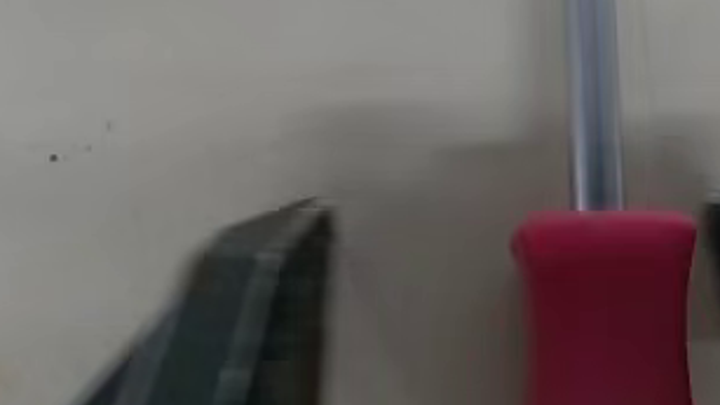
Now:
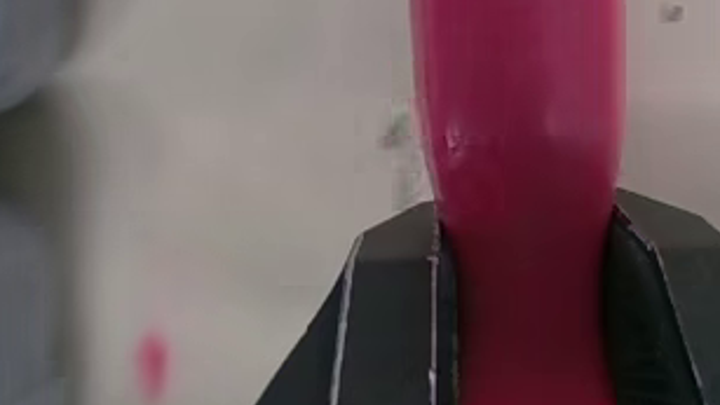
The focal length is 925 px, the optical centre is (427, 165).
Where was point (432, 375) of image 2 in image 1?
on the gripper
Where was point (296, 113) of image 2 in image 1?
out of view
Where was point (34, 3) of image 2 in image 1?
out of view
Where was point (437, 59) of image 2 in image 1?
moved
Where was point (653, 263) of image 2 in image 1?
on the gripper
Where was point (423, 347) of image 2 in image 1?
on the gripper
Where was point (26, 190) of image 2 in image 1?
out of view
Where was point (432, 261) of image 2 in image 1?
on the gripper
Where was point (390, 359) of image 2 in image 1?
on the gripper
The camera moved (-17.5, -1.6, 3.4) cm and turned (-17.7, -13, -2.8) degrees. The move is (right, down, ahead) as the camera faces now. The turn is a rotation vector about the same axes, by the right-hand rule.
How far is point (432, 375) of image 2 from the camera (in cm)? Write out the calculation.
In image 1: it moves with the camera, so can't triangulate
Depth ≈ 6.7 cm
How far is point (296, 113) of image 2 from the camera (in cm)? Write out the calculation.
In image 1: out of view, so can't triangulate
Depth ≈ 12.5 cm
